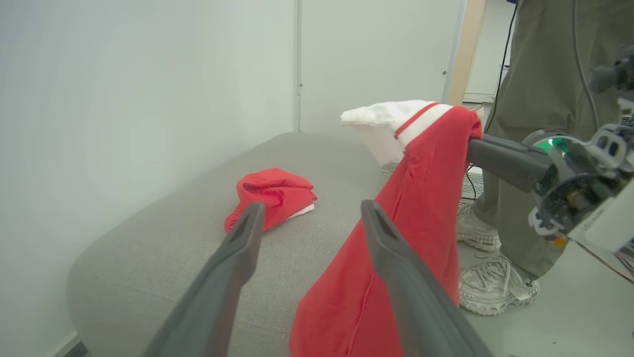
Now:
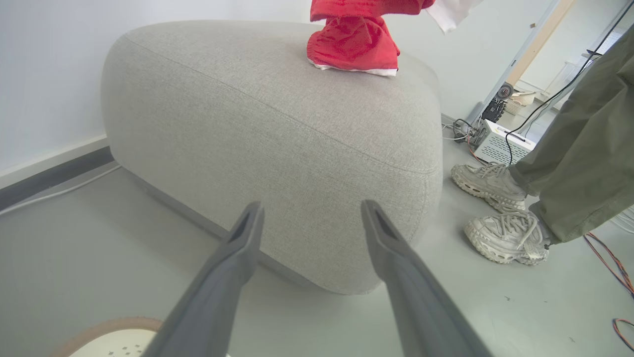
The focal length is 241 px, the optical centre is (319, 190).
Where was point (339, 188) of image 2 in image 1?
out of view
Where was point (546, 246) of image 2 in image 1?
[528, 284]
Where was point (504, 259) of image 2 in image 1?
[497, 309]
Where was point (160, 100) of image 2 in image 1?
[114, 318]
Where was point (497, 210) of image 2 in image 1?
[479, 250]
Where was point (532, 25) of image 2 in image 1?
[443, 69]
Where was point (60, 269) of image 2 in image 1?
out of view
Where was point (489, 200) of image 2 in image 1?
[468, 241]
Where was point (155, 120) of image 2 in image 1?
[115, 332]
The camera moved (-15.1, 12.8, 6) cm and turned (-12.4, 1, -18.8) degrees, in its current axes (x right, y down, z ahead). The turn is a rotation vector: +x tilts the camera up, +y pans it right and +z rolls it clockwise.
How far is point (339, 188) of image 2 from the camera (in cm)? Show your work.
Match in image 1: out of view, so can't triangulate
Depth by eye ~ 28.3 cm
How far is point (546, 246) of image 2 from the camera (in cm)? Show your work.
Match in image 1: (528, 284)
Lens distortion: too large to triangulate
Depth by eye ~ 62.0 cm
